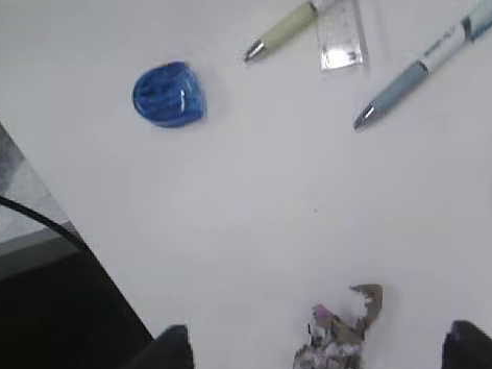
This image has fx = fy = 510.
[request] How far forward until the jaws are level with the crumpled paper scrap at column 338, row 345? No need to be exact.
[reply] About 14 cm
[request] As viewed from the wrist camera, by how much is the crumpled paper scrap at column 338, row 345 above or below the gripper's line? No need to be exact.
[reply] Down: 11 cm
